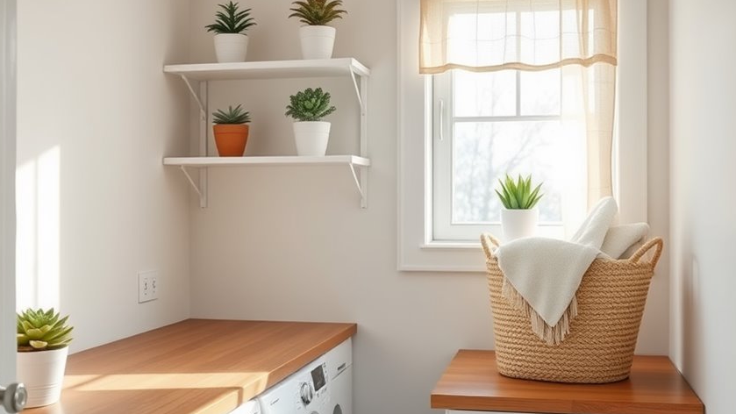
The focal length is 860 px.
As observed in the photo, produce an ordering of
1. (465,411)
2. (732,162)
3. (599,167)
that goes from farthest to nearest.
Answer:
(599,167)
(465,411)
(732,162)

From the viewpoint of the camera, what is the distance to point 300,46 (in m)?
2.87

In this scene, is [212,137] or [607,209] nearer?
[607,209]

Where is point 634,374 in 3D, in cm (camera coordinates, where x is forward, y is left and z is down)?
(235, -74, 46)

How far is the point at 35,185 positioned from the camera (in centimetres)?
216

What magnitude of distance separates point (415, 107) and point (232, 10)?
67cm

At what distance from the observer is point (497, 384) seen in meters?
2.25

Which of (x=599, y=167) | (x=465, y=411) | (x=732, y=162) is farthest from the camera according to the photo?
(x=599, y=167)

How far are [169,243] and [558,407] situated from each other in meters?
1.40

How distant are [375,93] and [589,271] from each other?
99cm

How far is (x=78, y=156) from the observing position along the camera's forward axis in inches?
92.0

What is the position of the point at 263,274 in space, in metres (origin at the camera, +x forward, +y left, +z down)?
(2.92, 0.35, 0.23)

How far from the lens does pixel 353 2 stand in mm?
2846

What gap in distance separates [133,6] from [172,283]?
0.90 metres

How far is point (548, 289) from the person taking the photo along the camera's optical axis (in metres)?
2.19

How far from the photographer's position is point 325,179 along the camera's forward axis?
2.87 metres

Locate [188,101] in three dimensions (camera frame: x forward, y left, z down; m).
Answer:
(2.98, 0.62, -0.36)

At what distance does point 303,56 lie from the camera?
2769 millimetres

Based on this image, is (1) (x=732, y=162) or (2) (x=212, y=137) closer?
(1) (x=732, y=162)

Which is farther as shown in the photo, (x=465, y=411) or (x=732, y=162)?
(x=465, y=411)

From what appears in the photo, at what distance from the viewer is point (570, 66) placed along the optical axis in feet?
8.63

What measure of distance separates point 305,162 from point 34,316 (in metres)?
1.04

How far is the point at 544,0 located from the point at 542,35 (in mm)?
111
